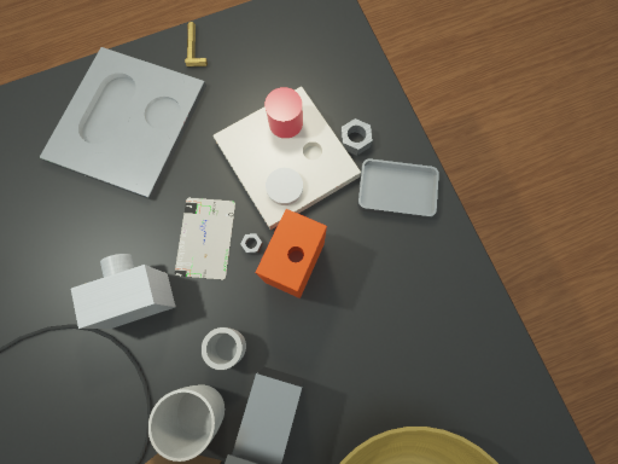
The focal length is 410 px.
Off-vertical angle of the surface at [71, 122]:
89 deg
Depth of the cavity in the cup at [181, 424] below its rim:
2.3 in
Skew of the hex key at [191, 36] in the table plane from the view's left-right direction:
88 deg
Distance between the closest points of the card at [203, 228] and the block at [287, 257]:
1.7 in
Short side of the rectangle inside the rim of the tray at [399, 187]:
2.0 in
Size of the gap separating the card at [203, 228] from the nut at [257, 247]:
0.5 in
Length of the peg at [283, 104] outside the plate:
1.5 in
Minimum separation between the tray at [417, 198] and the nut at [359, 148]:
0.5 in
